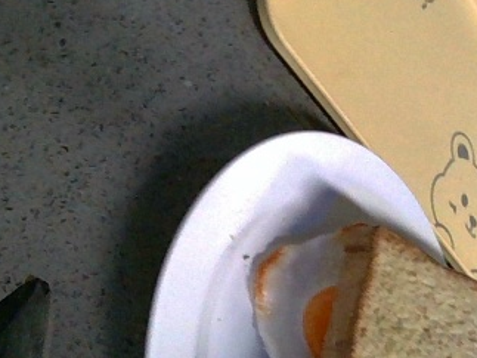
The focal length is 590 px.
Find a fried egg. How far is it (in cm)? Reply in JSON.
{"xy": [293, 309], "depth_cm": 25.6}
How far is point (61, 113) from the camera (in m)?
0.214
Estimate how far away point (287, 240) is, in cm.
27.1
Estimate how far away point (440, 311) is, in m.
0.254
